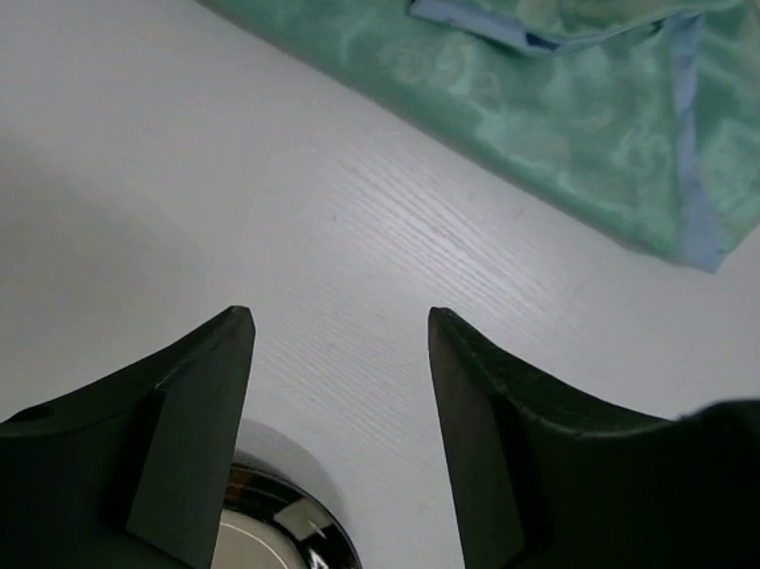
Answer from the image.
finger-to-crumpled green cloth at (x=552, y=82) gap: 233 millimetres.
